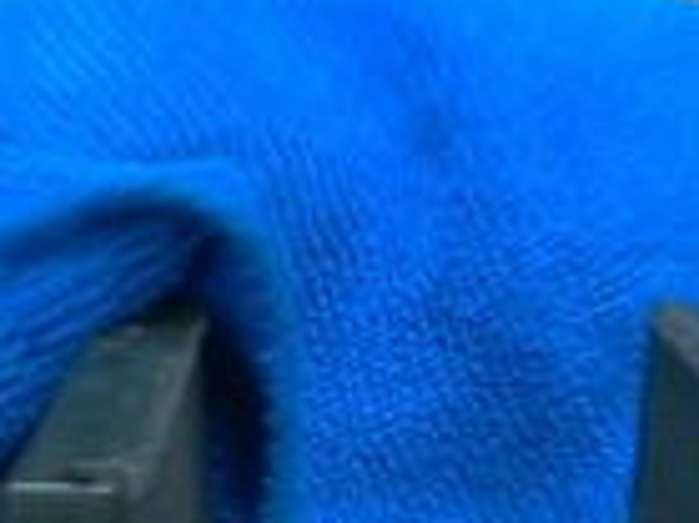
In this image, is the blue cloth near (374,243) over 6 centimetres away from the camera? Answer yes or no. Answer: yes
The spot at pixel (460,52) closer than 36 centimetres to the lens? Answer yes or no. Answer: yes
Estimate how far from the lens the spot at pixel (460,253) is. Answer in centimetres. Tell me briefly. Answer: 13.7 centimetres from the camera.
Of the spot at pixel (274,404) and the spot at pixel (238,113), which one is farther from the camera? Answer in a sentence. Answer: The spot at pixel (238,113) sits farther back.
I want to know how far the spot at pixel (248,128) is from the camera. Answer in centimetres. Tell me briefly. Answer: Roughly 13.8 centimetres.
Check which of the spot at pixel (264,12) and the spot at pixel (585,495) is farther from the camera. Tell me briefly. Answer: Looks like the spot at pixel (264,12).
